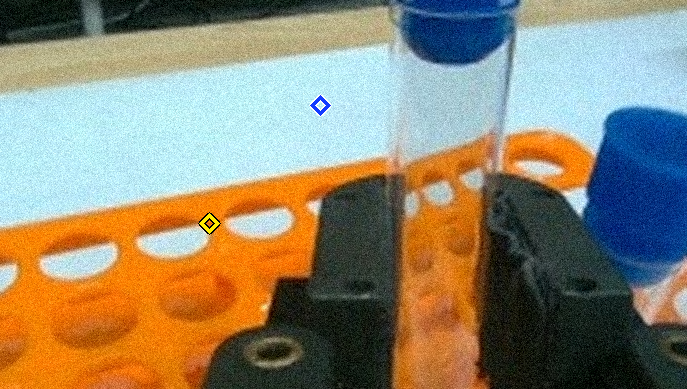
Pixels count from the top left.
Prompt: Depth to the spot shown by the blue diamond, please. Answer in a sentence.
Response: The camera is 34.5 centimeters from the spot shown by the blue diamond.

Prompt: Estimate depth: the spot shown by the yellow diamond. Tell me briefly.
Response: Roughly 18.9 centimeters.

